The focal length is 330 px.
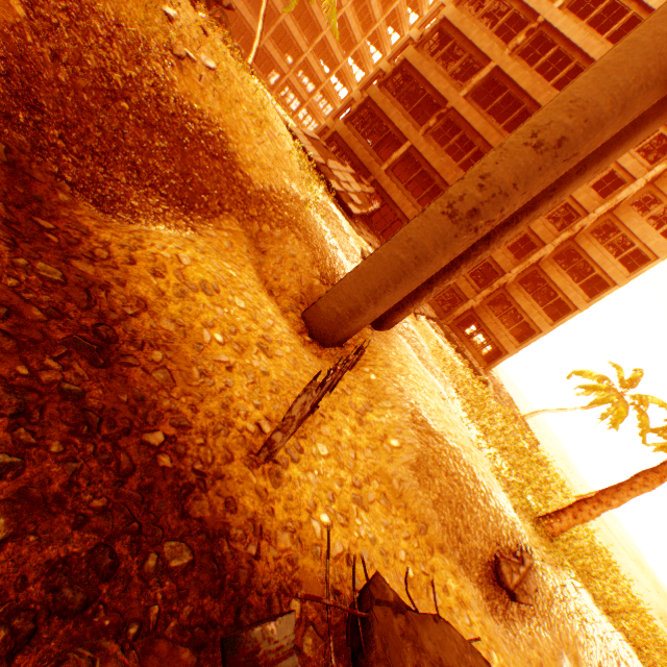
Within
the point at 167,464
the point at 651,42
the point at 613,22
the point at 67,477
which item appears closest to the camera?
the point at 67,477

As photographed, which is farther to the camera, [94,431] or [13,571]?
[94,431]

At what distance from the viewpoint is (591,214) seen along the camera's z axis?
21.6 metres

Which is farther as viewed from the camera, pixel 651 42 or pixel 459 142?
pixel 459 142

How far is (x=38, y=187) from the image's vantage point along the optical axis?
4.80 metres

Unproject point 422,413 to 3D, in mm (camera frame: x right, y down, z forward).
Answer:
(2442, 2185, 9141)

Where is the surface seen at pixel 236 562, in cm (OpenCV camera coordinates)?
(-99, 233, 339)

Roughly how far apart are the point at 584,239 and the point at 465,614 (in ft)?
95.5

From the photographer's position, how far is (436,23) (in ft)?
68.3

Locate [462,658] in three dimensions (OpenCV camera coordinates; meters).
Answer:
(1.59, 4.00, 4.11)

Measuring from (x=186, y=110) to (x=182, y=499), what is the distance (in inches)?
327

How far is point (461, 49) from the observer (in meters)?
20.5

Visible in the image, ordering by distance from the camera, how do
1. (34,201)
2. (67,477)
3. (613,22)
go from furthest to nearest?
(613,22) → (34,201) → (67,477)

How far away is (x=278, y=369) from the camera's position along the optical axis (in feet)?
22.0

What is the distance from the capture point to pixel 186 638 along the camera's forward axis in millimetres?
2594

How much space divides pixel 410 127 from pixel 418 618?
24291 millimetres

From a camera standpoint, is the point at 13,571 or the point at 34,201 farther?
the point at 34,201

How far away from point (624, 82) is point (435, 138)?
84.1 feet

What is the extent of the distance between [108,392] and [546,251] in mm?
26151

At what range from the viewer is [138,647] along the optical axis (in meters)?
2.32

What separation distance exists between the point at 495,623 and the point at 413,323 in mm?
10510

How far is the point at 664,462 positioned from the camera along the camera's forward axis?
8.86 meters

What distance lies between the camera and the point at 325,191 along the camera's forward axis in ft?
58.7
